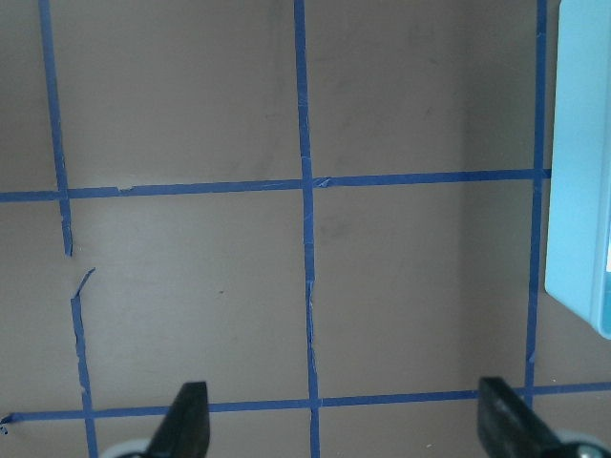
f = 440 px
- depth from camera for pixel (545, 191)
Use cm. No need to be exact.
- 46 centimetres
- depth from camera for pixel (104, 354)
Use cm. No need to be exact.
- 48 centimetres
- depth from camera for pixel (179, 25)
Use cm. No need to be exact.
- 43 centimetres
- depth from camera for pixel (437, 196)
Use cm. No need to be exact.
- 46 centimetres
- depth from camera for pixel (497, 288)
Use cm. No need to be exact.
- 48 centimetres
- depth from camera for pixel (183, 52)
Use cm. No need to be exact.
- 43 centimetres
